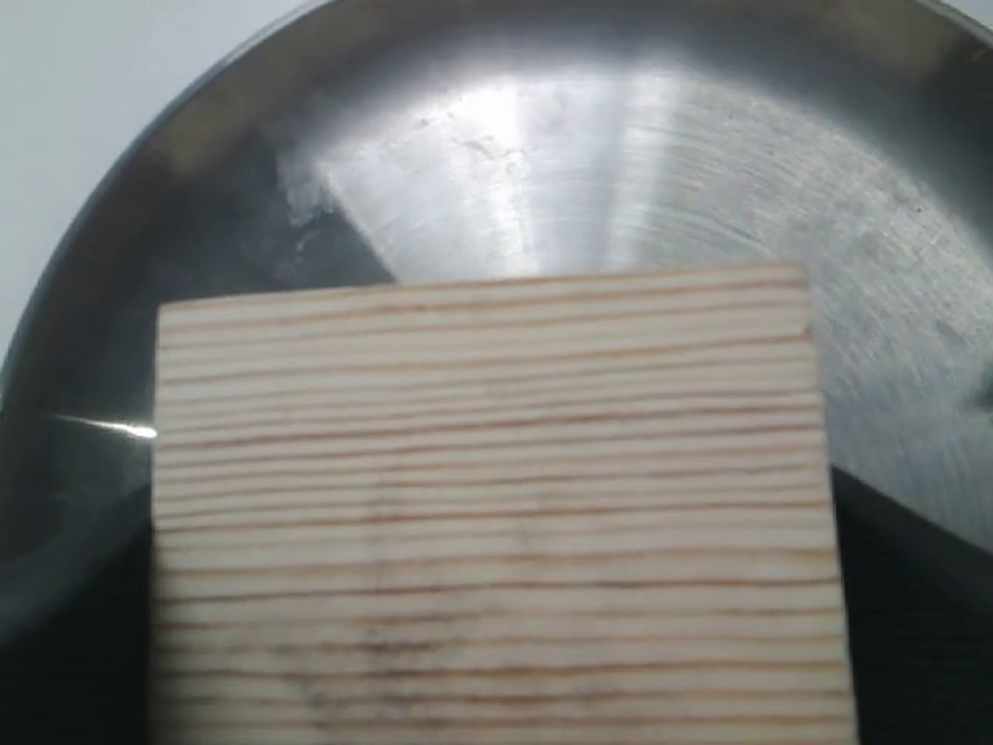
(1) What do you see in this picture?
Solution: I see a pale wooden block with reddish-brown grain lines in front of a shiny, round metal dish on a whitish surface.
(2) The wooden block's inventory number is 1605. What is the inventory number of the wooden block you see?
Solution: The wooden block's inventory number is 1605.
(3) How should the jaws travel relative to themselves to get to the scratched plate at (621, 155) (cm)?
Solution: 2.7 to the right; 5.0 up; 7.6 forward
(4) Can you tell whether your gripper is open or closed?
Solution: I can't tell, because my gripper's fingers aren't clearly visible in this view.
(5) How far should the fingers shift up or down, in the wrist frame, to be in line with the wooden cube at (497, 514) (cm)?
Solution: 2.6 up
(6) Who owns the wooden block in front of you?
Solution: I can't tell who owns the wooden block from this photo.
